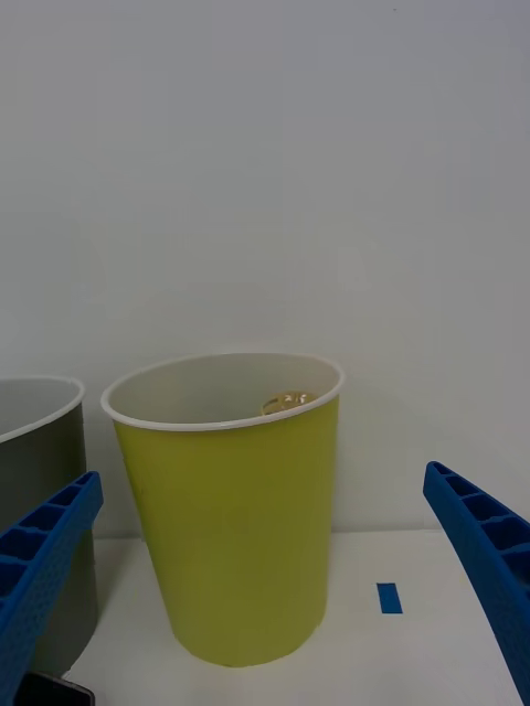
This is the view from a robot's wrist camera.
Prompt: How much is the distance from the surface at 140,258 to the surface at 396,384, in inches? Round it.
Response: 12in

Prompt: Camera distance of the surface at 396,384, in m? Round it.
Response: 0.47m

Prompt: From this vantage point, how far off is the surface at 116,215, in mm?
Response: 442mm

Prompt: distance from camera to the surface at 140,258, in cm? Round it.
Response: 45cm

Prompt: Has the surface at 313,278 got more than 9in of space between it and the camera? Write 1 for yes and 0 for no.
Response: 1

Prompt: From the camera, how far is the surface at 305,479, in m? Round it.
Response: 0.33m

